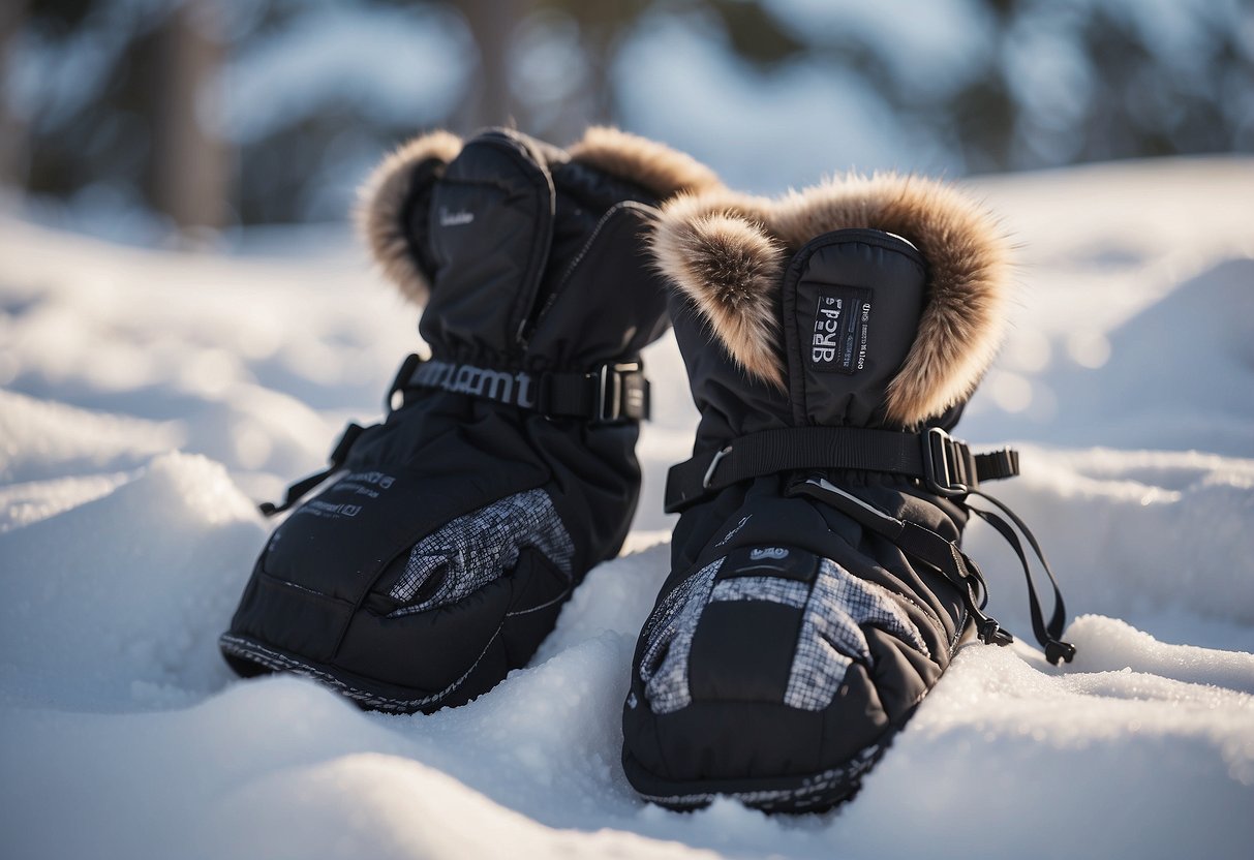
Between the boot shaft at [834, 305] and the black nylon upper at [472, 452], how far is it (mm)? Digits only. 193
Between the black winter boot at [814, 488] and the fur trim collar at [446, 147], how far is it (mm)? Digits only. 326
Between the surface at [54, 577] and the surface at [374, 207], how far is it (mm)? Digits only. 259
